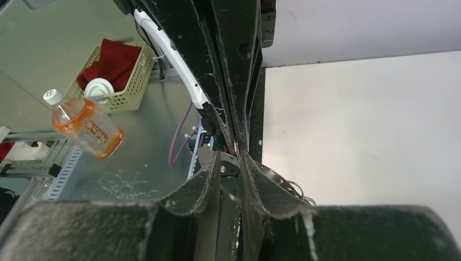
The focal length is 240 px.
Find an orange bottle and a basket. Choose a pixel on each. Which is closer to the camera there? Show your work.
Orange bottle: at (87, 127), depth ≈ 52.8 cm
Basket: at (114, 70), depth ≈ 75.4 cm
Comparison: 52.8 < 75.4
Answer: orange bottle
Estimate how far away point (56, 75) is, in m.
1.09
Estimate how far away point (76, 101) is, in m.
0.52
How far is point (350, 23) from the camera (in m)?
0.62
